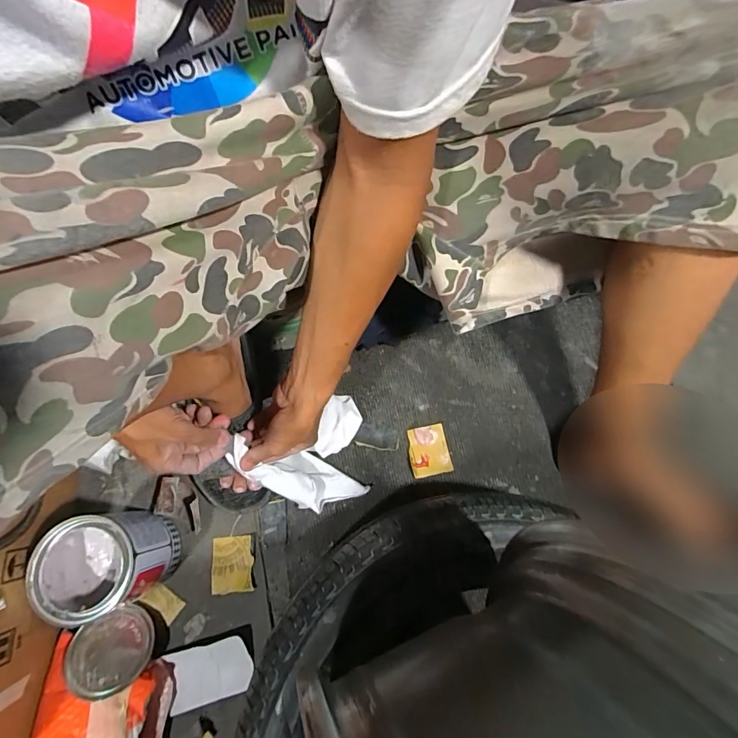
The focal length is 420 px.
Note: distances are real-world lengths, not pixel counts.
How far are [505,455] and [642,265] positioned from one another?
314mm

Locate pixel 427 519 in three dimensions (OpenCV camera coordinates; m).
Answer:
(0.063, 0.162, 0.453)

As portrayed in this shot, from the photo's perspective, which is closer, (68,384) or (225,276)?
(68,384)

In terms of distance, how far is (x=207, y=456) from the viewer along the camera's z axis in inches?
19.23

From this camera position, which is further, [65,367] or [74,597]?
[74,597]

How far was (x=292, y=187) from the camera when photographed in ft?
1.039

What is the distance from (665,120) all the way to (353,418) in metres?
0.443

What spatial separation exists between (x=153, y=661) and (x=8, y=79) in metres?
0.593

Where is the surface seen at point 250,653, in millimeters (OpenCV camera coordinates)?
(-148, 356, 523)

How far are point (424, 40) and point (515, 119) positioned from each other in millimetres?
143

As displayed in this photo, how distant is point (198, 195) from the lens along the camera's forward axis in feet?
0.739

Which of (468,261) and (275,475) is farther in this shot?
(275,475)

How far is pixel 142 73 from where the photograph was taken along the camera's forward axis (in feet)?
0.804

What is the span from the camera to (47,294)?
18.0 cm

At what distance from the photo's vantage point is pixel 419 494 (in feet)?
1.916

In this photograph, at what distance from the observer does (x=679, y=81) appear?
0.287 meters

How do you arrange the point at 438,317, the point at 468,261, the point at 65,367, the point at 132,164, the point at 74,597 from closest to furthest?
1. the point at 65,367
2. the point at 132,164
3. the point at 468,261
4. the point at 74,597
5. the point at 438,317

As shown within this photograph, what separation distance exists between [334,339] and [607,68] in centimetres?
28.9

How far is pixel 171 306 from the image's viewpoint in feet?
0.811

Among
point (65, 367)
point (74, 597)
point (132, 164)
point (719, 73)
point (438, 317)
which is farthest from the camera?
point (438, 317)

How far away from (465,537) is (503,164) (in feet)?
1.159

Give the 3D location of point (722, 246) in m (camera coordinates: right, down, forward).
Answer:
(0.291, -0.101, 0.344)

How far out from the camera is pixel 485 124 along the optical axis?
32.3 cm
